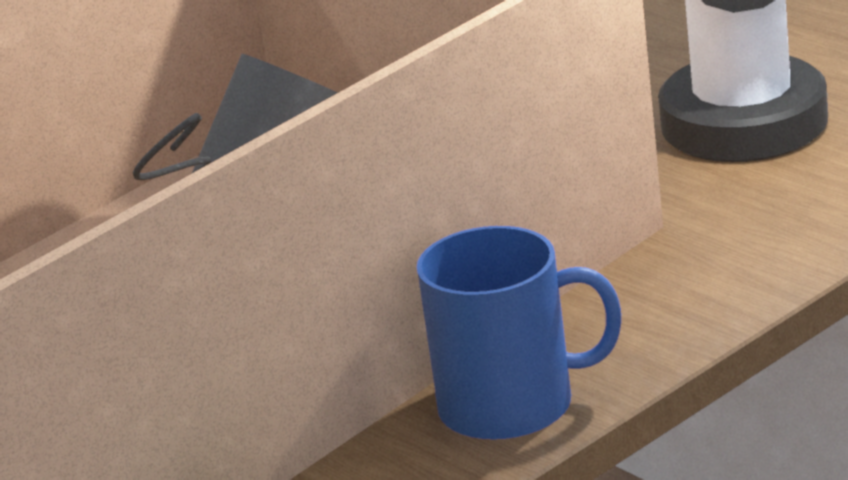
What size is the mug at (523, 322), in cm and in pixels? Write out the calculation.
Actual size ≈ 12.9 cm
Edges: (509, 226), (539, 429)
Apparent size = √((539 − 509)² + (429 − 226)²) = 205 px
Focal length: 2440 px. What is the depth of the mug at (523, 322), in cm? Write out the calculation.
Depth = focal length × actual size ÷ apparent size = 2440 × 12.9 ÷ 205 = 153.5 cm
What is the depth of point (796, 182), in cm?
175.6
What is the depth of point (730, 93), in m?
1.794
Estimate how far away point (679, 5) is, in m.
2.060
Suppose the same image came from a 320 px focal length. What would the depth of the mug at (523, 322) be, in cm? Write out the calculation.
Depth = focal length × actual size ÷ apparent size = 320 × 12.9 ÷ 205 = 20.1 cm
